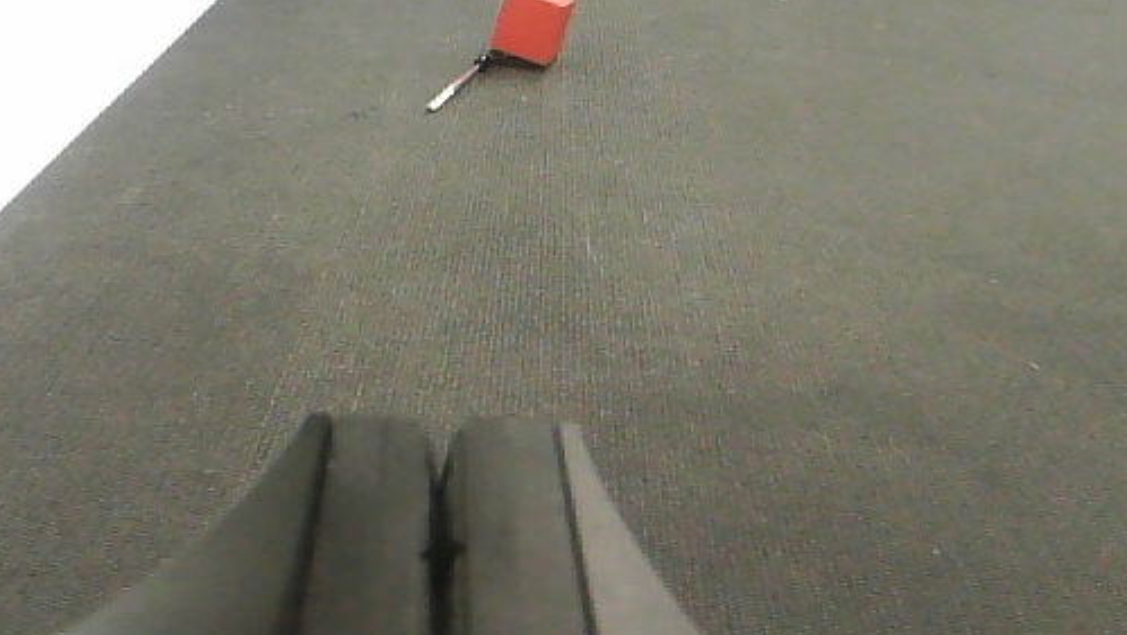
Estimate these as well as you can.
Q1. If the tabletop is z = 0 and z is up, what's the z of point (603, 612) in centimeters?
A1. It's 13.7 cm up.

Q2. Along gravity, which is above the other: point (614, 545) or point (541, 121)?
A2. It's point (614, 545).

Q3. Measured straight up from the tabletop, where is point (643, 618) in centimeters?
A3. Its height is 13.7 cm.

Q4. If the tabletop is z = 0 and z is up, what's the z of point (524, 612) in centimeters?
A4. Its height is 13.8 cm.

